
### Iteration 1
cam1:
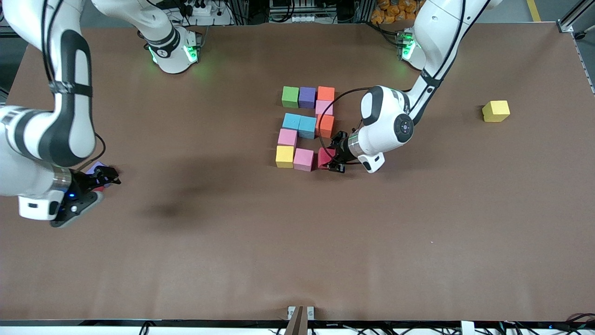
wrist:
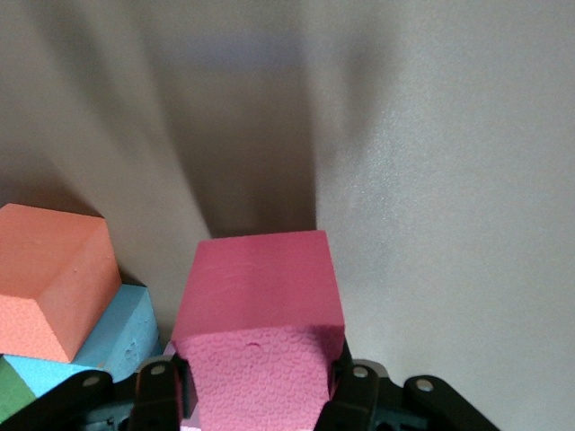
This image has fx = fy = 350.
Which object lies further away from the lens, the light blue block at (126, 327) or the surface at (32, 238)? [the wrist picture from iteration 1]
The light blue block at (126, 327) is further.

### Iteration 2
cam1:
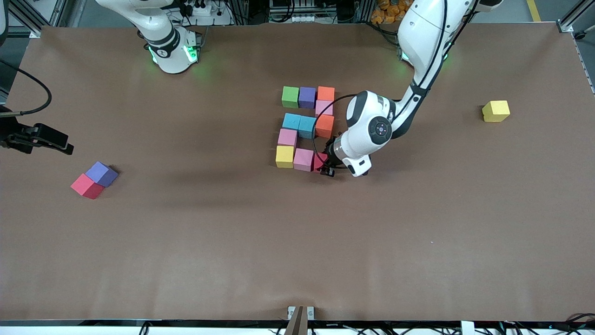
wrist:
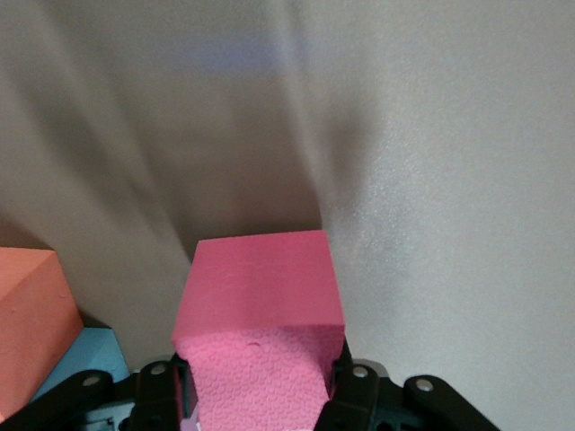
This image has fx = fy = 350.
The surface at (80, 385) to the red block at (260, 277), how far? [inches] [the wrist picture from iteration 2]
It's about 2.7 in.
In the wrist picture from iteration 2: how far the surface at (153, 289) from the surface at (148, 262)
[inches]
About 0.8 in.
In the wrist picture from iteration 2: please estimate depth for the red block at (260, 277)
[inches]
It's 5.6 in away.
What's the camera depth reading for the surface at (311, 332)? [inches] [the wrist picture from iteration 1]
Maybe 4.8 in.
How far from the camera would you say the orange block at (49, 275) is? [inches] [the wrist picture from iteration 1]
I'd say 6.8 in.
